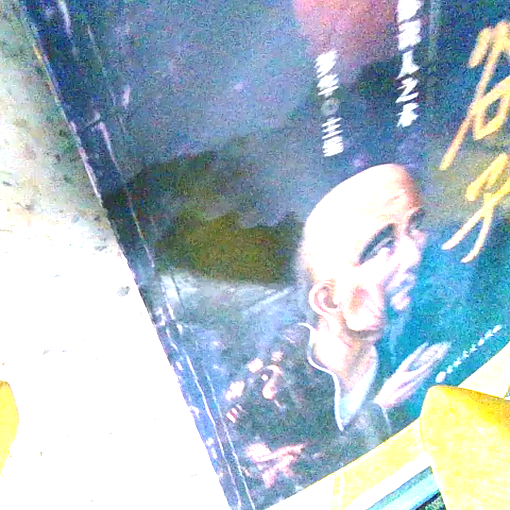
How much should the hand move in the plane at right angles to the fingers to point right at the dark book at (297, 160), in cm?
right 1.7; up 5.0
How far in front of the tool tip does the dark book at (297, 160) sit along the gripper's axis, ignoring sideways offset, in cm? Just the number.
2.3
